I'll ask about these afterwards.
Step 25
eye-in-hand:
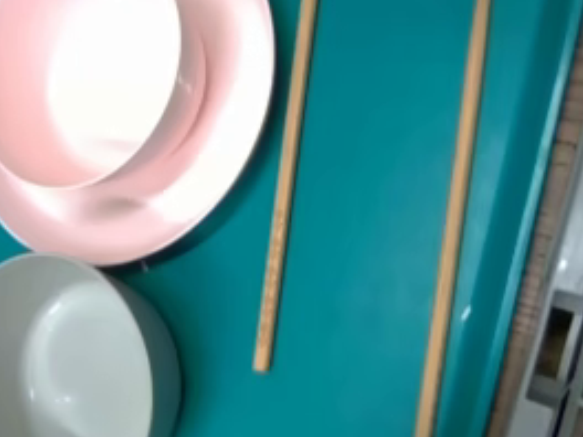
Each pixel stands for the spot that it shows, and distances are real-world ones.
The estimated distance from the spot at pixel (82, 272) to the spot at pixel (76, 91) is 9.7 cm.
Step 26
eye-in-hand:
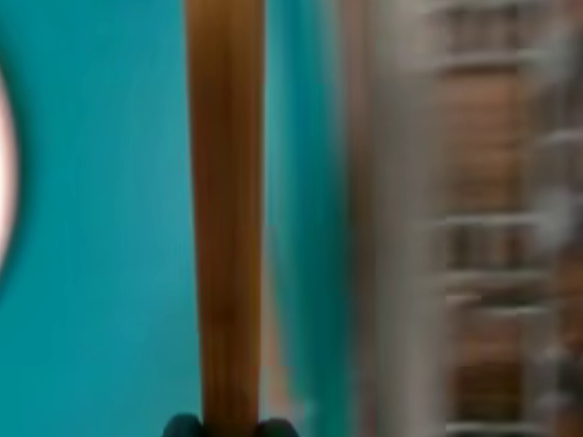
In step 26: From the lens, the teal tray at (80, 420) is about 28.0 cm away.
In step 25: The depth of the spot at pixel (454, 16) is 30.9 cm.
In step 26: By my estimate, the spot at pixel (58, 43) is 25.9 cm from the camera.
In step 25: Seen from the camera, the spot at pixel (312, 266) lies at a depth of 32.1 cm.
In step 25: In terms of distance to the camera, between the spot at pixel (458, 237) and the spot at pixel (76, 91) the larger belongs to the spot at pixel (76, 91).
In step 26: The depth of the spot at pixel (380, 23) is 24.4 cm.
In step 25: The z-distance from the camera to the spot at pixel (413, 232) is 30.6 cm.
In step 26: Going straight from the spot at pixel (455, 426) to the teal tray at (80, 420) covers 14.3 cm.
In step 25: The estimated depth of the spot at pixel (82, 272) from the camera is 33.9 cm.
